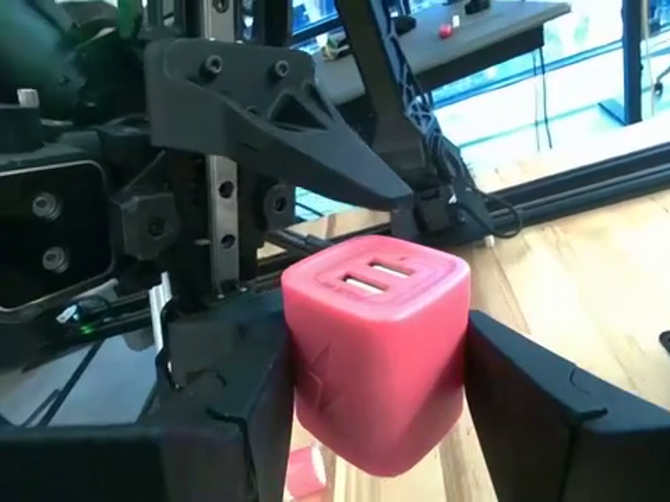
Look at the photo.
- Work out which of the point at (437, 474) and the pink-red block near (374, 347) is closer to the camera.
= pink-red block near (374, 347)
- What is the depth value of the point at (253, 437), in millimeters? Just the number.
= 66
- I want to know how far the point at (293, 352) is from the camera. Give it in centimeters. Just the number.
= 9.4
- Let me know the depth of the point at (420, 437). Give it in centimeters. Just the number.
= 9.5
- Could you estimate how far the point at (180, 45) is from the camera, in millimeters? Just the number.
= 126
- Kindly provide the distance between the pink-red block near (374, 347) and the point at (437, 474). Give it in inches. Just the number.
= 12.1
